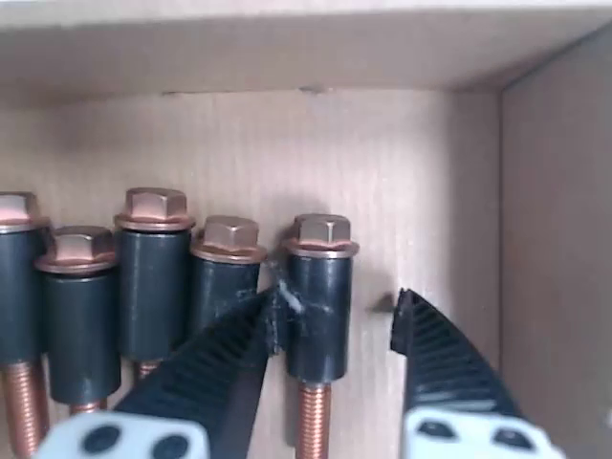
Q: Which has the larger depth value, point (192, 111) or the cardboard box @ (288, 57)?
(A) the cardboard box @ (288, 57) (B) point (192, 111)
A: B
Q: Roughly how far is point (147, 288) from point (192, 111) in the actual scene?
(A) 76 millimeters (B) 47 millimeters (C) 29 millimeters
A: B
Q: Need depth of point (147, 288) from the camera.
(A) 108 millimeters (B) 66 millimeters (C) 40 millimeters (D) 25 millimeters
A: A
Q: Give me the range from the camera to point (27, 277).
(A) 106 millimeters (B) 663 millimeters (C) 360 millimeters (D) 195 millimeters
A: A
Q: What is the true 3D distance from the cardboard box @ (288, 57) to point (422, 98)?
(A) 43 millimeters (B) 23 millimeters
A: A
Q: What's the distance to point (422, 98) from the camera position?
(A) 67 millimeters (B) 118 millimeters (C) 38 millimeters
A: B
Q: Estimate the distance from the camera to point (535, 148).
(A) 358 millimeters (B) 195 millimeters (C) 106 millimeters (D) 57 millimeters
A: C
